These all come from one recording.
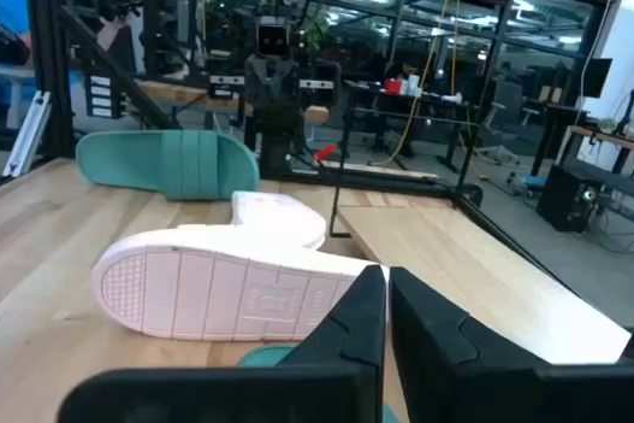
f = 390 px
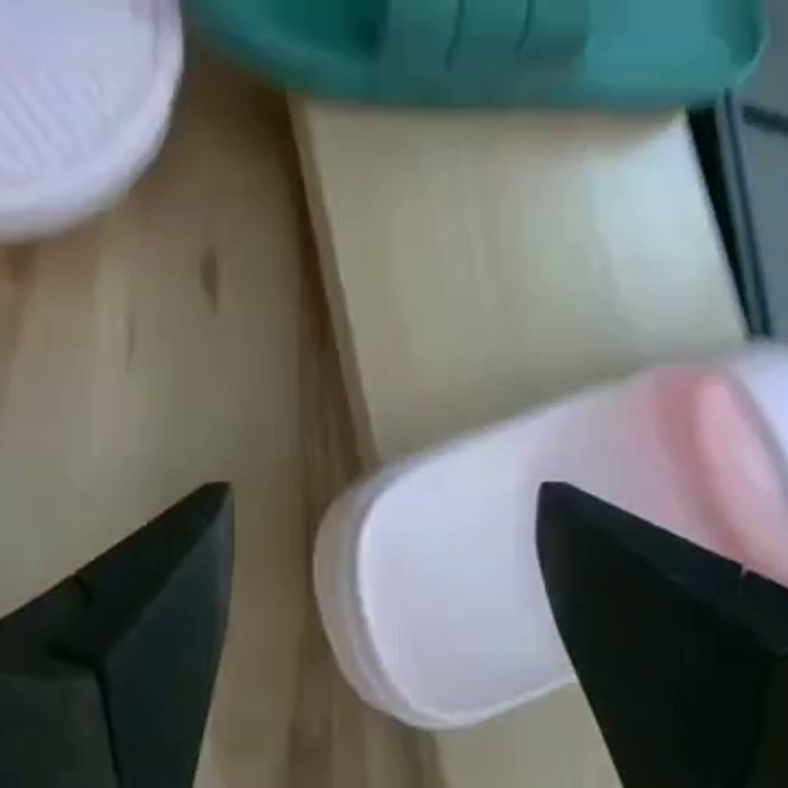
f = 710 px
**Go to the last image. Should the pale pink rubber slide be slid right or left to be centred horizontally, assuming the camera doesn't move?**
left

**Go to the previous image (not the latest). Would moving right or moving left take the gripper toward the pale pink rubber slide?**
left

